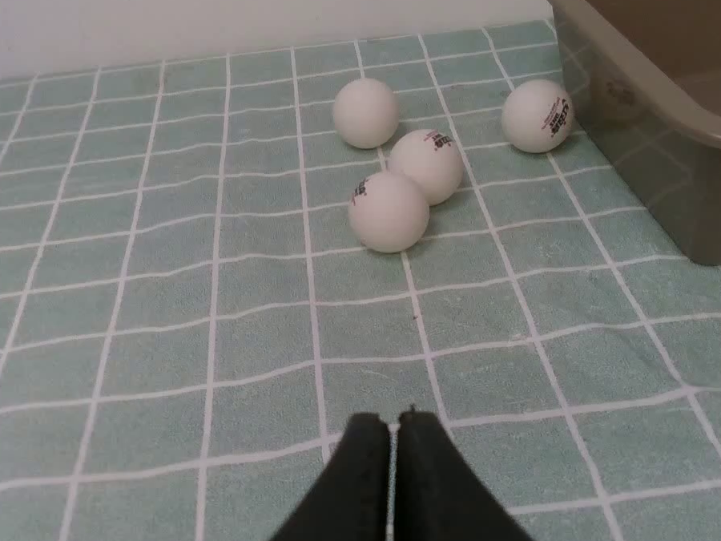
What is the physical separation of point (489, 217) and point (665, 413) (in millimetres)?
140

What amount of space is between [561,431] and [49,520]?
0.620ft

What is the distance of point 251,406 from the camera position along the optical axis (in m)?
0.291

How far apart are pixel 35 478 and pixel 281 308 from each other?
4.75 inches

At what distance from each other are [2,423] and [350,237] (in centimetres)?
17.7

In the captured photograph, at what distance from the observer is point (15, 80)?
539mm

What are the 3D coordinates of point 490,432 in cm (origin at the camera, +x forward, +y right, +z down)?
(27.1, 4.9, 6.1)

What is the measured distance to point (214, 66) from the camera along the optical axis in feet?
1.744

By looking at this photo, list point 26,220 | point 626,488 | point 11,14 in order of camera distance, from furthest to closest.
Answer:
1. point 11,14
2. point 26,220
3. point 626,488

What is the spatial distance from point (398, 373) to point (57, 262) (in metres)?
0.192

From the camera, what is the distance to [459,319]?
1.045ft

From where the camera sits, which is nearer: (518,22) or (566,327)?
(566,327)

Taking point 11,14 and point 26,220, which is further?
point 11,14

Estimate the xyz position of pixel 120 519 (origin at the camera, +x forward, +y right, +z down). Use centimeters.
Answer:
(25.8, -8.5, 8.8)

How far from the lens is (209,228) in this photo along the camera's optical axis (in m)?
0.387

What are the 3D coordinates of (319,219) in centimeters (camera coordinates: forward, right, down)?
(38.5, -2.2, -2.7)

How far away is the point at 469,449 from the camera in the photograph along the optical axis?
0.875 feet

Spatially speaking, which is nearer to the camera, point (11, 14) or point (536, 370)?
point (536, 370)

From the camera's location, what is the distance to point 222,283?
0.352 m

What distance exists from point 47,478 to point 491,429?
16.8 cm

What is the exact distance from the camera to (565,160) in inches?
15.98

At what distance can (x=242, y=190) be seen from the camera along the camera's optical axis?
0.411 metres

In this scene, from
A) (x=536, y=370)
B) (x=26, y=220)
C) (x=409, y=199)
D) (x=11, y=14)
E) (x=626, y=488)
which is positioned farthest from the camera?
(x=11, y=14)
